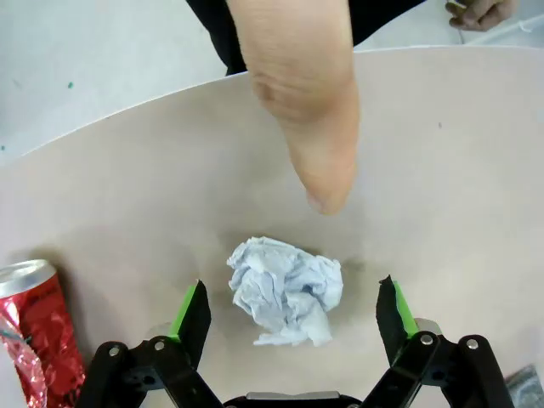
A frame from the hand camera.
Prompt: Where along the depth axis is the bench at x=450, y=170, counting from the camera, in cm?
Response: Close to 15.7 centimetres.

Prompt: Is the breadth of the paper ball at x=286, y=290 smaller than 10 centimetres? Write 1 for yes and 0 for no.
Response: 1

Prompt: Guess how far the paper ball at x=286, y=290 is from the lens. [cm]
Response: Estimated at 13.7 centimetres.

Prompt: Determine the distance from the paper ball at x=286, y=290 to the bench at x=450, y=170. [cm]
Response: That's roughly 11.5 centimetres.

